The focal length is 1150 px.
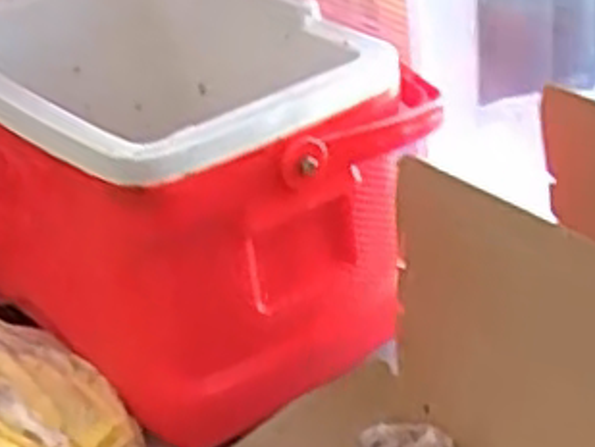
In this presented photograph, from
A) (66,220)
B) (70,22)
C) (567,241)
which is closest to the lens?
(567,241)

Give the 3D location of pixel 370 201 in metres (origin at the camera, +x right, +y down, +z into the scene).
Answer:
(0.046, -0.014, 0.714)

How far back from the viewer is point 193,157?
24.28 inches

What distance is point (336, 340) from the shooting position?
0.746 metres

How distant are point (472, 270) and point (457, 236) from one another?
0.069ft

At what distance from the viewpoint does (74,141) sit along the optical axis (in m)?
0.641

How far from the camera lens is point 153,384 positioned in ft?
2.382

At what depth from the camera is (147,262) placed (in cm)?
66.4

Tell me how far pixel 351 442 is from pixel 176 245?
171mm

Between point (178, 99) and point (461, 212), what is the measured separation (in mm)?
340

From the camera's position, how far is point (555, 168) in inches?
27.75

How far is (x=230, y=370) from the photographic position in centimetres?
70.5

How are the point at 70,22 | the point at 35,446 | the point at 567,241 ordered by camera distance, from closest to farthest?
the point at 567,241 < the point at 35,446 < the point at 70,22

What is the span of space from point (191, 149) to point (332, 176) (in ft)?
0.320

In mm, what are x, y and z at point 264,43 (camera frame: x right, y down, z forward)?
(-22, -122, 783)

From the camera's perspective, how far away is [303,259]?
0.701 metres

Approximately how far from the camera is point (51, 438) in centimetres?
62.3

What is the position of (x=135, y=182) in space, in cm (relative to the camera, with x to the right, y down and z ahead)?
(-8.6, -2.2, 62.5)

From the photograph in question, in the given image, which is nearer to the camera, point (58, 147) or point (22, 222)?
point (58, 147)

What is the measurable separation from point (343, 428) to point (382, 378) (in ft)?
0.127

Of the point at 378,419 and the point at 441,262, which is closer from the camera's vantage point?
the point at 441,262

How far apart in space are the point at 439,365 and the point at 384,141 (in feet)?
0.456

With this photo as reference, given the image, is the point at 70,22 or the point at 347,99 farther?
the point at 70,22
